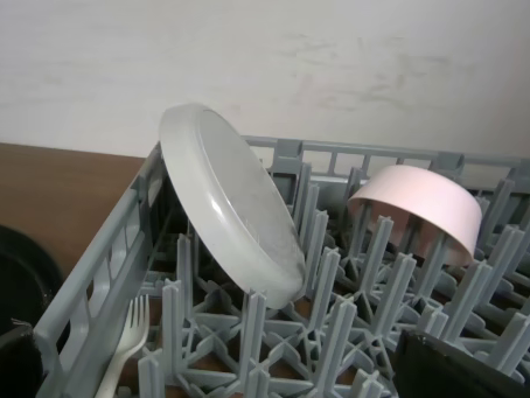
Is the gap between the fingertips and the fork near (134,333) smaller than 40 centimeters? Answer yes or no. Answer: Yes
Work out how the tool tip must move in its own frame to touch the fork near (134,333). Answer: Left by 6.4 centimeters, down by 13.2 centimeters, forward by 14.8 centimeters
